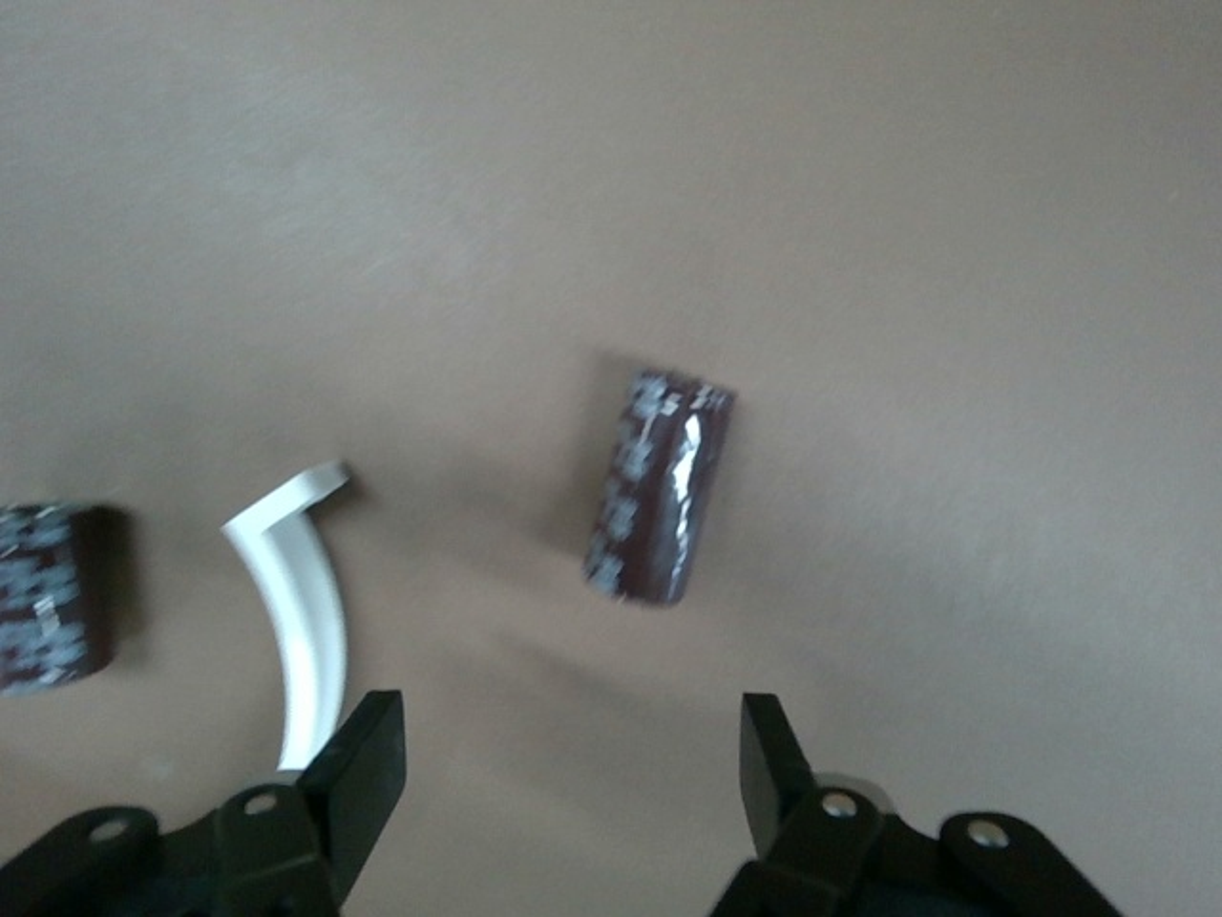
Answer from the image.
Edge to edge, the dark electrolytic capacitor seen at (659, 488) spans 2.8 cm.
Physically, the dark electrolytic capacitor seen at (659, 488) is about 6.2 cm in length.
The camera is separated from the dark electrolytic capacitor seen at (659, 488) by 19.6 cm.
